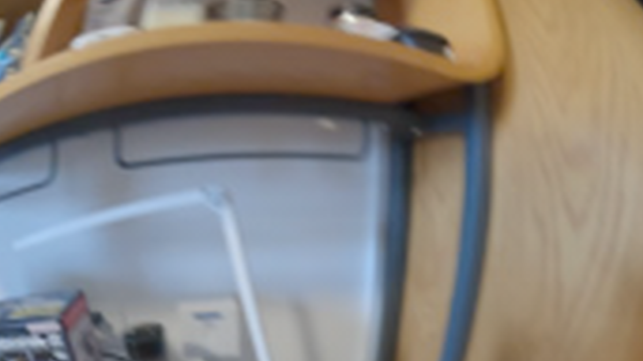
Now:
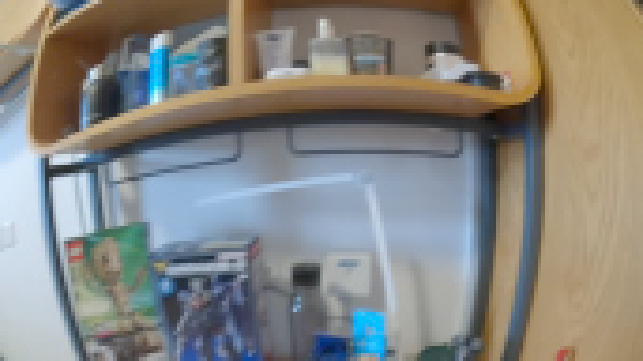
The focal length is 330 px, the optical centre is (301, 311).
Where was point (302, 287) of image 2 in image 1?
out of view
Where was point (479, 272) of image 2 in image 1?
[385, 310]
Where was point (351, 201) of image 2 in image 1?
[211, 227]
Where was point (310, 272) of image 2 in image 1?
[149, 342]
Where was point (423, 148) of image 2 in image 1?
[310, 151]
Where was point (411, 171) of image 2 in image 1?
[294, 182]
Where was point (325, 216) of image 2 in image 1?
[177, 250]
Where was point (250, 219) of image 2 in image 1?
[84, 260]
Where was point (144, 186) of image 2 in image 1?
out of view
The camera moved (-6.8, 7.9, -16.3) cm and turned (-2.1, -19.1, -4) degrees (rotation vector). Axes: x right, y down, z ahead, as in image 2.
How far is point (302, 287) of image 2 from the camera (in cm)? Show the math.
In image 1: out of view, so can't triangulate
Depth by eye: about 57.2 cm
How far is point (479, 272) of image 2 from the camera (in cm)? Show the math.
In image 1: (385, 310)
Lens distortion: too large to triangulate
Depth by eye: about 63.9 cm
